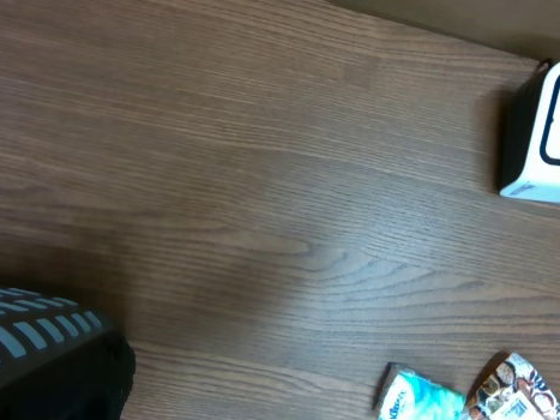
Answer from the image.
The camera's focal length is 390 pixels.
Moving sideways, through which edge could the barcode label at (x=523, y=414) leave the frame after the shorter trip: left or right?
right

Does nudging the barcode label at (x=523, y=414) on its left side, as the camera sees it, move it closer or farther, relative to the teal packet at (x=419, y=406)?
farther

